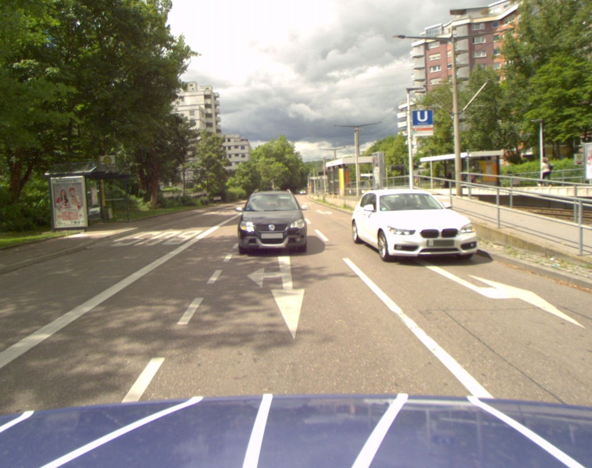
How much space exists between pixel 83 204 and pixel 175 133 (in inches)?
898

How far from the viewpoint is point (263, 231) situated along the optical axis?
9.31 meters

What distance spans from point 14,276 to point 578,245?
446 inches

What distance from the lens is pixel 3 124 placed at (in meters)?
8.62

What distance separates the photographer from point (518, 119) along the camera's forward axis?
4963 centimetres

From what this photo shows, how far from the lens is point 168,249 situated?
11460mm

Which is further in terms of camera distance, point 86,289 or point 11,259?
point 11,259

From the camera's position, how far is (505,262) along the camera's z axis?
7.84m

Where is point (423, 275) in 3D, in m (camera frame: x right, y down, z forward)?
(2.23, 0.72, 7.45)

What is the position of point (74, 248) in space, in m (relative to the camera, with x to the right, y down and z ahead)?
(-6.62, 0.43, 11.47)

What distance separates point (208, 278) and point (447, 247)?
4.38m

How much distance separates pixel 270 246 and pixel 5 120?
774cm

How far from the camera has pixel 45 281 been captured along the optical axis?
765cm

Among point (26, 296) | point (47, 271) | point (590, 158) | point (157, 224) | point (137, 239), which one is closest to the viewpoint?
point (26, 296)

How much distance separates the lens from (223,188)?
51.1 metres

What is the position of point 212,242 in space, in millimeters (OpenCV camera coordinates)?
(-2778, 243, 12886)

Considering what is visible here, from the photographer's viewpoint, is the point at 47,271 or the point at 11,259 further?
the point at 11,259

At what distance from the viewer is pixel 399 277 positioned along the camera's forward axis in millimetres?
7366

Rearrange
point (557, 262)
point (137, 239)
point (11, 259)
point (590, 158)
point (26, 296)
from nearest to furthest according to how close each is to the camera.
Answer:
1. point (26, 296)
2. point (557, 262)
3. point (11, 259)
4. point (137, 239)
5. point (590, 158)

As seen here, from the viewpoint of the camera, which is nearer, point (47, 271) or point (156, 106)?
point (47, 271)

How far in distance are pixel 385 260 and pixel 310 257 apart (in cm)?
220

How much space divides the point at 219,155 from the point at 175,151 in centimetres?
1625

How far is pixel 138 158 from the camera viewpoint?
33.1 m
